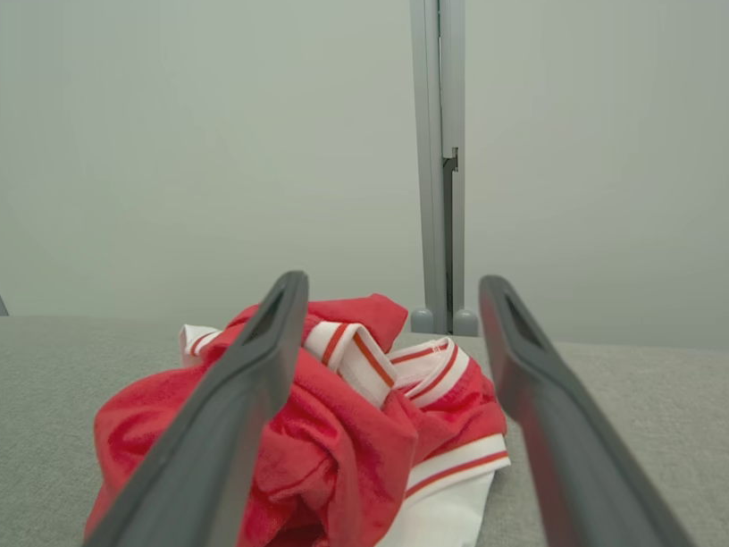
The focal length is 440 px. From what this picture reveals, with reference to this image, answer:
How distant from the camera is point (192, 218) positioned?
0.761 meters

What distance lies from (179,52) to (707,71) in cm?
70.6

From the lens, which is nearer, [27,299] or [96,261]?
[96,261]

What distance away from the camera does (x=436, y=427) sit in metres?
0.225

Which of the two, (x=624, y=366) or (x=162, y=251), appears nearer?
(x=624, y=366)

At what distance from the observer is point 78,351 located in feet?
1.488

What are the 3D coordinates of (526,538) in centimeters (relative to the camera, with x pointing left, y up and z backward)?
(-8.2, -13.4, -21.5)

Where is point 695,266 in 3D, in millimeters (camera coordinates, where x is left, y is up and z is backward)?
(-449, 9, -552)

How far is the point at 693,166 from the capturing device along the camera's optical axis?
506 mm

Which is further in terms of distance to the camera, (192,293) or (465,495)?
(192,293)

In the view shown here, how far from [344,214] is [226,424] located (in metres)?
0.618

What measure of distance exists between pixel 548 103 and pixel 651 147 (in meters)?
0.142

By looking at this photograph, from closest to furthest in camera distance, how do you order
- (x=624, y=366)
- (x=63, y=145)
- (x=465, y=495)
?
(x=465, y=495) → (x=624, y=366) → (x=63, y=145)

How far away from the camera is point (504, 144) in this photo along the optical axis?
1.864 ft

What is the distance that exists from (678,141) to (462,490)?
0.515m

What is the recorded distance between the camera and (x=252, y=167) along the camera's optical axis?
2.265 feet

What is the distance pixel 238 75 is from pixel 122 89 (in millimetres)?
208

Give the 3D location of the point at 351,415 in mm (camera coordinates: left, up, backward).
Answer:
(5, -54, -170)

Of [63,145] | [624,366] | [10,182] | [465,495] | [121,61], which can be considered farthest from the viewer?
[10,182]

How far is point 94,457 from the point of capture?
0.302 meters

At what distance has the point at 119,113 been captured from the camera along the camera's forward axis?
72.0 centimetres

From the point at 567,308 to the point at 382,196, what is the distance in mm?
324

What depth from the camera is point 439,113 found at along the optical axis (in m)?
0.586
